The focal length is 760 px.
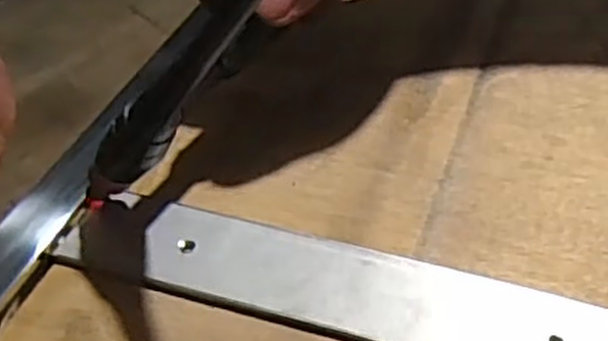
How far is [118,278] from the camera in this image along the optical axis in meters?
0.313

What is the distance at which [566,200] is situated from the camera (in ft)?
1.063

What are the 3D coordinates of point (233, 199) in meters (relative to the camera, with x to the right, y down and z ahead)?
(-0.029, 0.012, 0.338)

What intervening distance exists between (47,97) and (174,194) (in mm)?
654

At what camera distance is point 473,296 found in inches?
11.41

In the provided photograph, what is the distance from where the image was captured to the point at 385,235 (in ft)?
1.040

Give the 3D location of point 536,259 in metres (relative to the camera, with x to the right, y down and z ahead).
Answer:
(0.095, 0.036, 0.303)

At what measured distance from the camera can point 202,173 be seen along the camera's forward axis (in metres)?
0.351

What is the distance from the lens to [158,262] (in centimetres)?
31.5

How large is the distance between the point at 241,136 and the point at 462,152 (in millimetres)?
104

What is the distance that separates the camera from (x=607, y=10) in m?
0.418

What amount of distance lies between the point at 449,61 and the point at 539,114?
61 millimetres

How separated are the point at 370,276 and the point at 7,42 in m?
0.828

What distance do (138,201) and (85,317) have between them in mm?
56

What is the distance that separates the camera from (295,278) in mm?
303

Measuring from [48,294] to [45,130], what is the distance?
2.091ft

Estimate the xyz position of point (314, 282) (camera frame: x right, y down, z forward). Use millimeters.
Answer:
(5, 43, 300)

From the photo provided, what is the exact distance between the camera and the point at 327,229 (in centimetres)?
32.2
